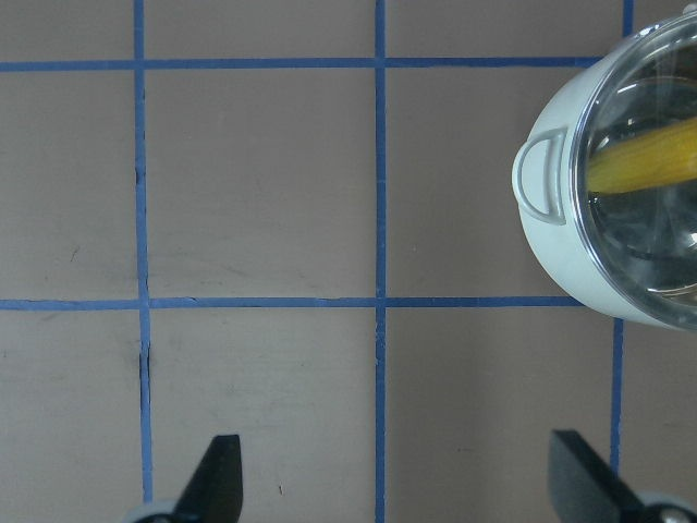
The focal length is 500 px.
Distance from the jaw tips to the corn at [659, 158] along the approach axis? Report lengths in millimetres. Looks like 265 millimetres.
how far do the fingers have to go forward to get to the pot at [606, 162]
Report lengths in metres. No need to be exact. 0.27 metres.
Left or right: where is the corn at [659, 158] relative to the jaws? Should be right.
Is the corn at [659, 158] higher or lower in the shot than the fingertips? In the shot, the corn at [659, 158] appears higher than the fingertips.
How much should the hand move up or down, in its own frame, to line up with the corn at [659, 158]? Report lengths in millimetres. It's 116 millimetres up.
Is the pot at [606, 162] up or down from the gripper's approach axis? You'd move up.
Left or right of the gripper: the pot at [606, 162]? Right!
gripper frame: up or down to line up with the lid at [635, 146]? Shift up.
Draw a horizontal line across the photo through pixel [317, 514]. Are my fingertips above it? Yes.
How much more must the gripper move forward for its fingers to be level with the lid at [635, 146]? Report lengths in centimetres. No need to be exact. 27 centimetres forward.
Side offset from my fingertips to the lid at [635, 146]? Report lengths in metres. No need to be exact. Roughly 0.22 metres to the right.
